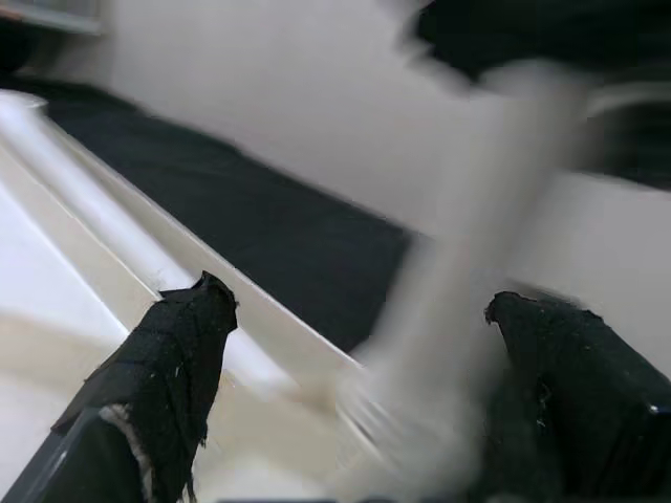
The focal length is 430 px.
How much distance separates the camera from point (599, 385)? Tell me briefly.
The depth of point (599, 385) is 2.6 inches.
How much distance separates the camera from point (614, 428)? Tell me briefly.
The depth of point (614, 428) is 2.5 inches.
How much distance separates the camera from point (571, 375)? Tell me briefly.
The depth of point (571, 375) is 2.9 inches.
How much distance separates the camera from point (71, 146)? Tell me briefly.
The depth of point (71, 146) is 11.8 inches.
